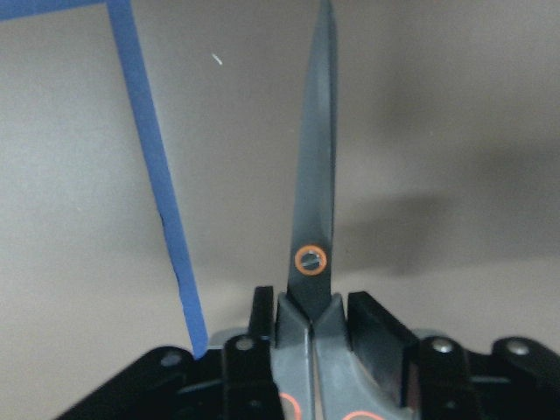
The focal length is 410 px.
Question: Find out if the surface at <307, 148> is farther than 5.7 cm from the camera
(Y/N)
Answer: Y

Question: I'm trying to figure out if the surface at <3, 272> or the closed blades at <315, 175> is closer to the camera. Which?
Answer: The closed blades at <315, 175>, it seems.

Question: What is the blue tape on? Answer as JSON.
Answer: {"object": "blue tape", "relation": "on", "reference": "grey surface"}

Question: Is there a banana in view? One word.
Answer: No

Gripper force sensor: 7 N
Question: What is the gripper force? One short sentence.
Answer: The gripper force is 7 N.

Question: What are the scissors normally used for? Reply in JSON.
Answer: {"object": "scissors", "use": "cutting"}

